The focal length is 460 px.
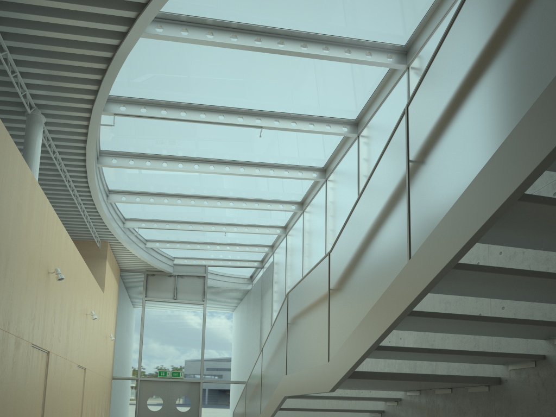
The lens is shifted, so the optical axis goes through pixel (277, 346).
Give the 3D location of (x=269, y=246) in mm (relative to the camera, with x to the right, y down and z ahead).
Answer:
(-282, -3138, 14506)

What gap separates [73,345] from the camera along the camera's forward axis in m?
8.66

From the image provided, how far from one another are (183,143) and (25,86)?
2.90m

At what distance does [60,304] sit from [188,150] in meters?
3.67

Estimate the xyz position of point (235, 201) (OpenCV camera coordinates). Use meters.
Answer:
(-1.00, -3.42, 10.85)

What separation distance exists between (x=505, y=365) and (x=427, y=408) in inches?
52.9

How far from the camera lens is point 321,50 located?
235 inches

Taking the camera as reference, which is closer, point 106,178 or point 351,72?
point 351,72

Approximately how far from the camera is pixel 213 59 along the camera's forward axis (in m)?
6.26

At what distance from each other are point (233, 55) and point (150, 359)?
34.0 ft

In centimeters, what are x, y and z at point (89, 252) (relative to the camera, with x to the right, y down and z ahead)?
(-491, -245, 1204)

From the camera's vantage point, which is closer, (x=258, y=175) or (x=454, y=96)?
(x=454, y=96)

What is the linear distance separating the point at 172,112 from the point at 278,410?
495 centimetres

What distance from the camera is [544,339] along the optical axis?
11.9 ft

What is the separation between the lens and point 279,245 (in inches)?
540

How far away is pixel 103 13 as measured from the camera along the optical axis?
190 inches

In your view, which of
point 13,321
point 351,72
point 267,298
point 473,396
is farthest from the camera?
point 267,298

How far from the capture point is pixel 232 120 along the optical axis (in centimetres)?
742

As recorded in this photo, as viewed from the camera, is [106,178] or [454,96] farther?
[106,178]

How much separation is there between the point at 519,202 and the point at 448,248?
0.37m

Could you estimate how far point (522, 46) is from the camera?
187 centimetres

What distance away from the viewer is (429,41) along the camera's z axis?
572cm

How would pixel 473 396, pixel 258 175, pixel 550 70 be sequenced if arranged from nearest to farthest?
pixel 550 70
pixel 473 396
pixel 258 175
